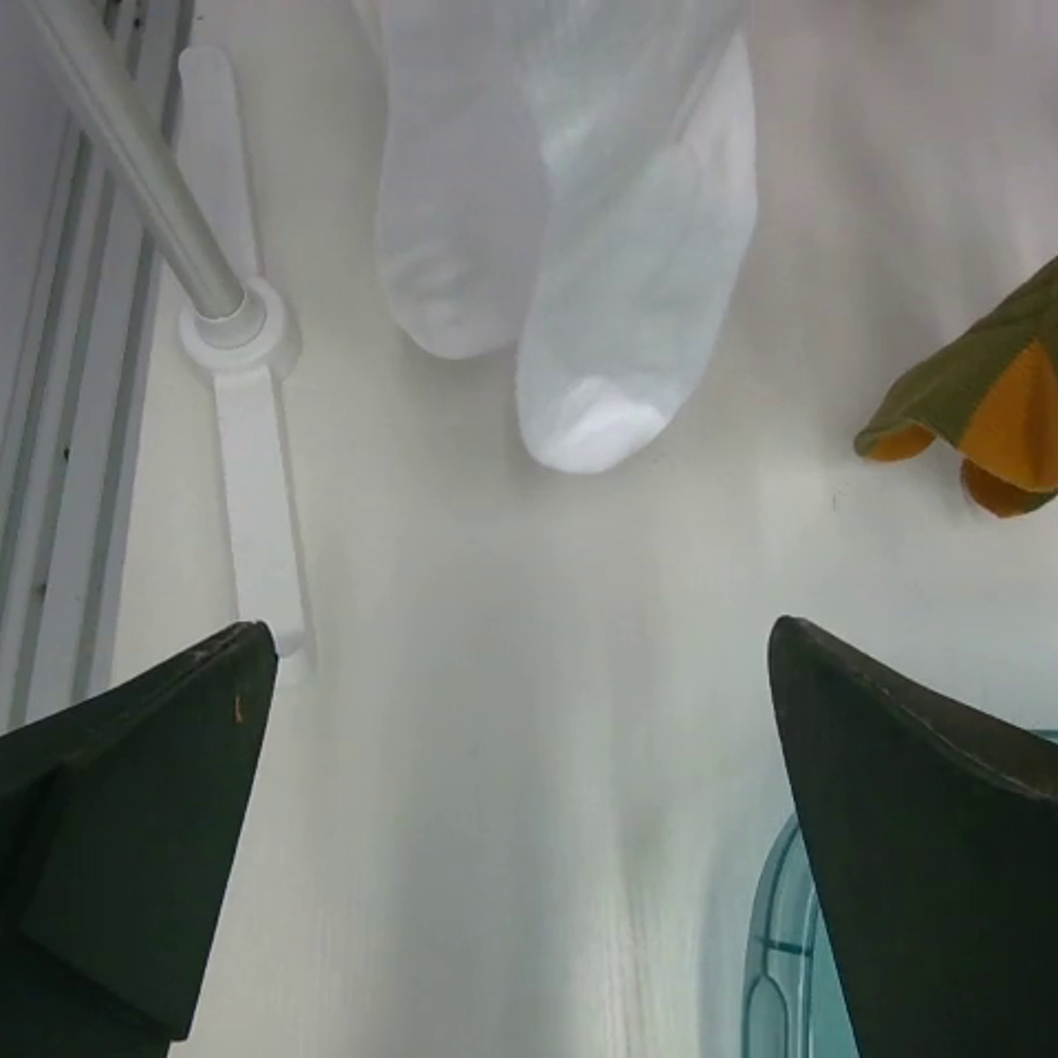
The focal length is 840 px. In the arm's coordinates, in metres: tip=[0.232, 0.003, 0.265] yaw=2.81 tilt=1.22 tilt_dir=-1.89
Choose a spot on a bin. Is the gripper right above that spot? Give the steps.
Bin: at (801, 970)
Going straight down, the gripper lands at: (507, 734)
Gap right in the picture ~ 0.128 m
Gap up in the picture ~ -0.103 m
Picture right, in the arm's axes = (cos(yaw), sin(yaw)) = (cos(2.81), sin(2.81)) = (-0.946, 0.326)
Picture up, in the arm's axes = (-sin(yaw), cos(yaw)) = (-0.326, -0.946)
Move = gap right * picture right + gap up * picture up = 0.128 * (-0.946, 0.326) + (-0.103) * (-0.326, -0.946) = (-0.088, 0.139) m
Goal = tip + move = (0.232, 0.003) + (-0.088, 0.139) = (0.144, 0.142) m
Length of the move = sqrt((-0.088)**2 + 0.139**2) = 0.165 m
Lined up (within 0.02 m)? 0.165 >= 0.02, so no
